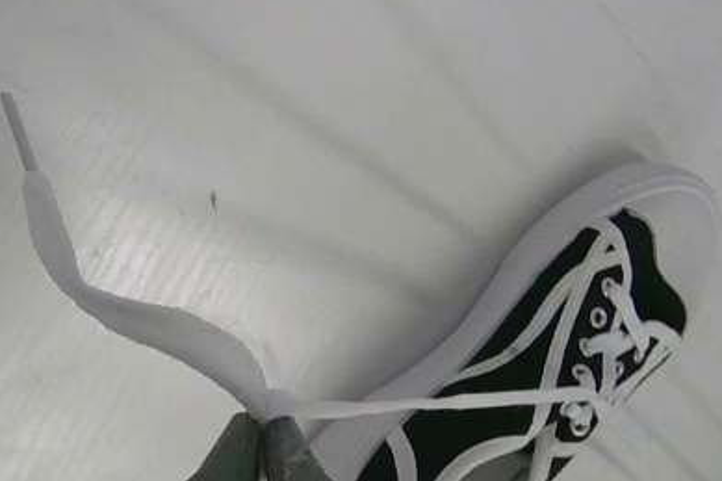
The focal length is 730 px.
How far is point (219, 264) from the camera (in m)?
0.298
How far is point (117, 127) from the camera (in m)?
0.267
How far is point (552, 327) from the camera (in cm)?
32.8
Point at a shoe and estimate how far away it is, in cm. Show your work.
Pixel: (585, 311)
Edges: (482, 294), (602, 417)
Size in pixels = sqrt((602 - 482)^2 + (417 - 294)^2) = 172 px
Actual size: about 8.1 cm
Distance from the camera = focal length * actual size / size in pixels = 730 * 8.1 / 172 = 34.4 cm
